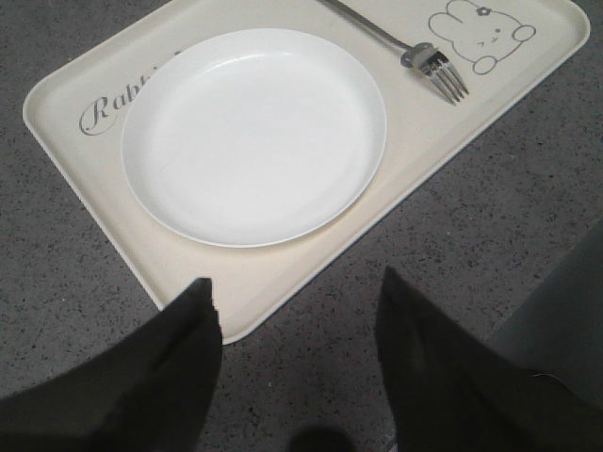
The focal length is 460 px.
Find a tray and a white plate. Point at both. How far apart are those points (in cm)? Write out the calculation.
Tray: pixel (73, 110), depth ≈ 36.8 cm
White plate: pixel (254, 138), depth ≈ 33.7 cm
Offset in the image plane ≈ 14.8 cm
Depth offset = 36.8 - 33.7 = 3.1 cm
Straight-line distance = √(offset in the image plane² + depth offset²) = √(14.8² + 3.1²) = 15.1 cm
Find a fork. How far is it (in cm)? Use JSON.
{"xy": [421, 56], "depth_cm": 34.8}
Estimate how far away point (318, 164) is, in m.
0.322
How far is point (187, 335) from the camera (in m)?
0.091
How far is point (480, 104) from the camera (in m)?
0.336
